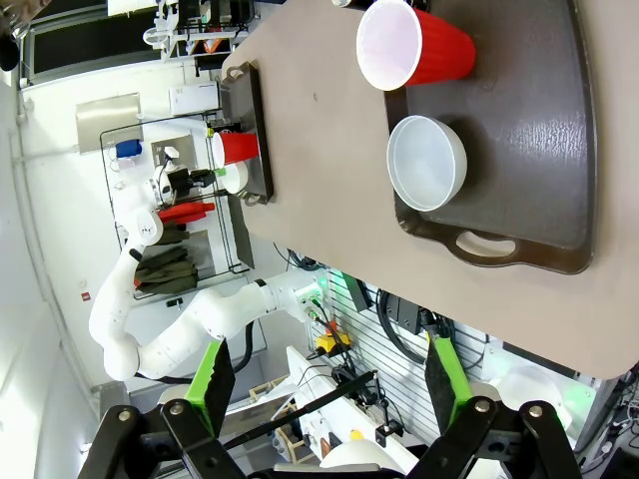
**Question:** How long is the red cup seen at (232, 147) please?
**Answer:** Looks like 12.6cm.

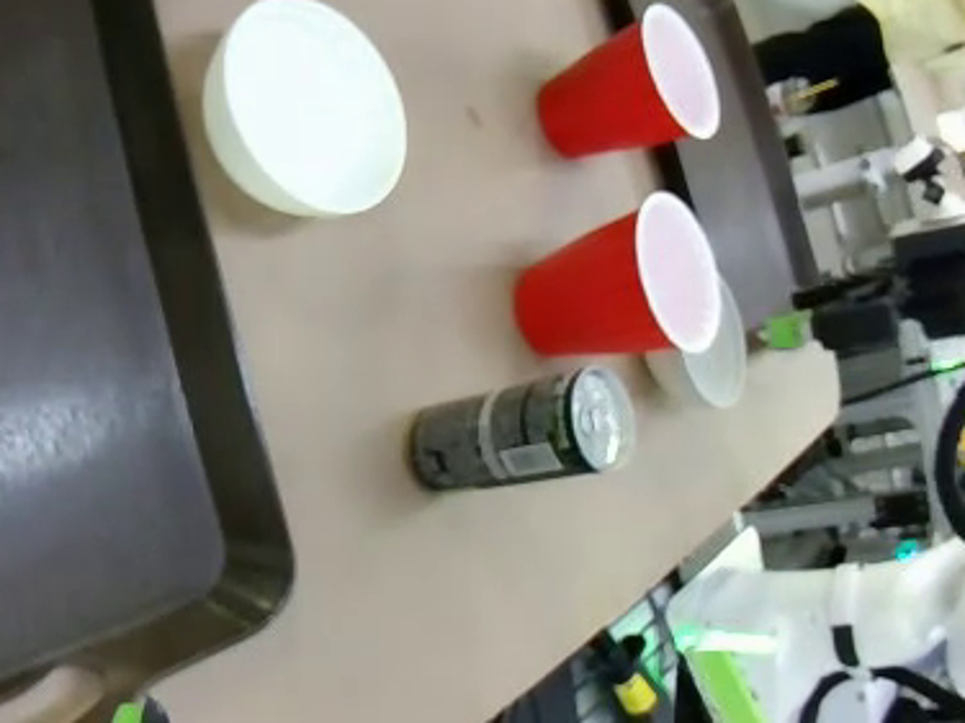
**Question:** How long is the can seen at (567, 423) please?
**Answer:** Looks like 11.9cm.

